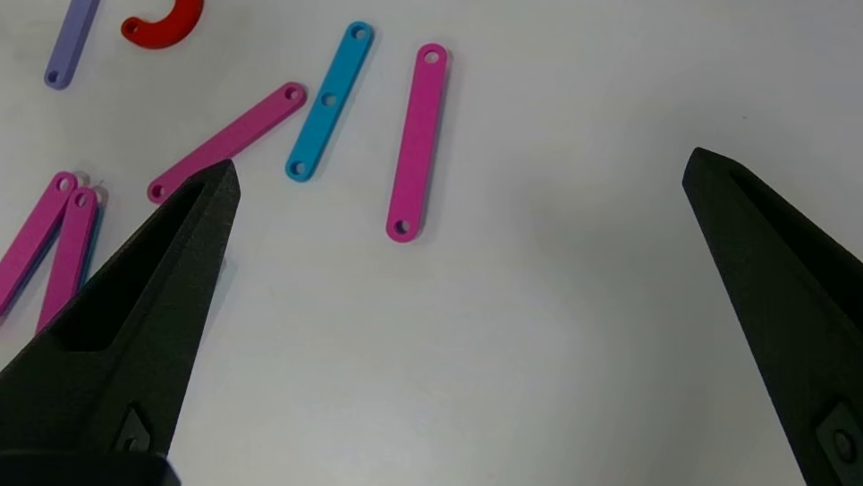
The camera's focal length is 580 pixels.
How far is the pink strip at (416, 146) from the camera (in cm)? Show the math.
Physical size ≈ 13.4 cm
Edge pixels: (401, 241), (434, 43)
Size in pixels = √((434 - 401)² + (241 - 43)²) = 201 px
Distance from the camera = focal length · physical size / size in pixels = 580 · 13.4 / 201 = 38.7 cm
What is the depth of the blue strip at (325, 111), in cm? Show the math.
Physical size ≈ 12.0 cm
Edge pixels: (295, 180), (364, 23)
Size in pixels = √((364 - 295)² + (180 - 23)²) = 171 px
Distance from the camera = focal length · physical size / size in pixels = 580 · 12.0 / 171 = 40.7 cm
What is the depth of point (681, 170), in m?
0.35
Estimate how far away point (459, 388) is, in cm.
34.3
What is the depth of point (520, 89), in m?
0.38
